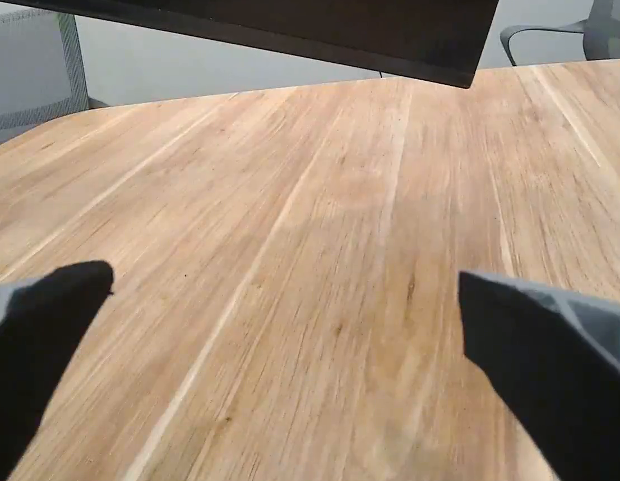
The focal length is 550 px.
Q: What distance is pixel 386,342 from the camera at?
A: Approximately 30.5 cm
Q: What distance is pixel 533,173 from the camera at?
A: Approximately 46.5 cm
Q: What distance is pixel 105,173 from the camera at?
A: Approximately 59.8 cm
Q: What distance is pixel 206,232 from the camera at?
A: Approximately 44.0 cm
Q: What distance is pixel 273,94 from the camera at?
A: Approximately 82.1 cm
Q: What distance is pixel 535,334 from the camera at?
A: Approximately 9.7 cm
